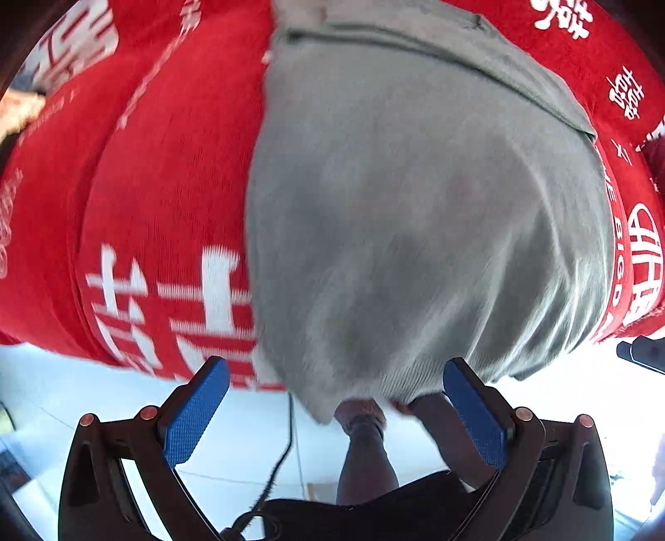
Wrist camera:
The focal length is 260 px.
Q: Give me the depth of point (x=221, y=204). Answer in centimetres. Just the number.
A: 15.2
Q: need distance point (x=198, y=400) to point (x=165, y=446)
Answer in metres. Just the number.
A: 0.029
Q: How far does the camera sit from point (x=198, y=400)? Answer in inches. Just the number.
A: 3.2
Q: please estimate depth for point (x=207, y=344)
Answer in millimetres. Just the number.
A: 168
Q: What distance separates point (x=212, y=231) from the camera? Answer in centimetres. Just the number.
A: 15.2
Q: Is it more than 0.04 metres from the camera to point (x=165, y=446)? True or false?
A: true
